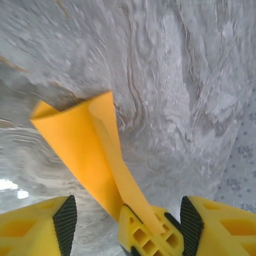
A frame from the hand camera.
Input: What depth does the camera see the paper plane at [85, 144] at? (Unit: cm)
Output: 18.0 cm
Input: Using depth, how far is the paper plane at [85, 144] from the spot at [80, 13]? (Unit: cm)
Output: 10.1 cm
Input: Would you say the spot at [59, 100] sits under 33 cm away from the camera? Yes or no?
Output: yes
